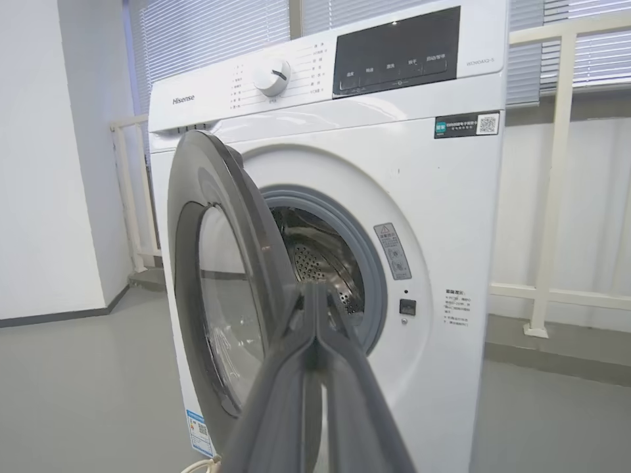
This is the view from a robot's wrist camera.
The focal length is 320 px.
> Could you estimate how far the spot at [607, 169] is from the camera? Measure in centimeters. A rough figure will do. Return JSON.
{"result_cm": 91}
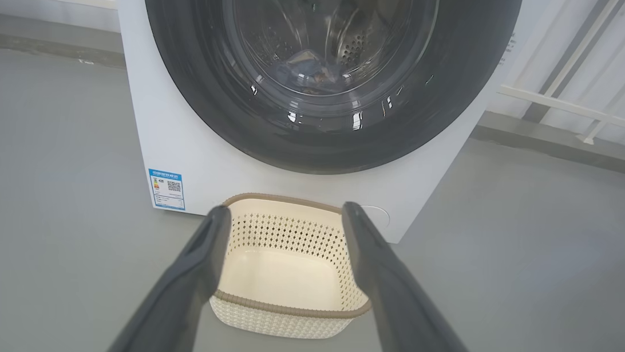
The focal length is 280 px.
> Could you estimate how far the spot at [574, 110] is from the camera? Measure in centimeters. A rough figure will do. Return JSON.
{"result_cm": 131}
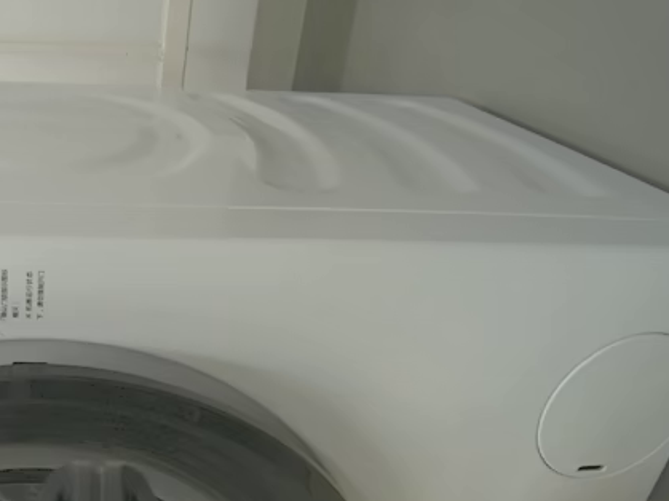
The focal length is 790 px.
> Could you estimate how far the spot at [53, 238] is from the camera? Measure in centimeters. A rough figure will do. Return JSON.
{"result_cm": 38}
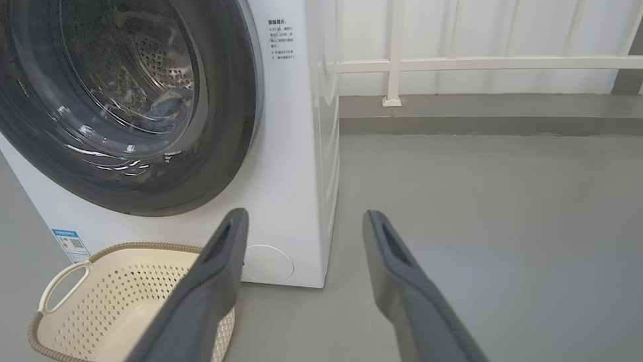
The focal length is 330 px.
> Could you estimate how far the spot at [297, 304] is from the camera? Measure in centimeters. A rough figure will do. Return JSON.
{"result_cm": 60}
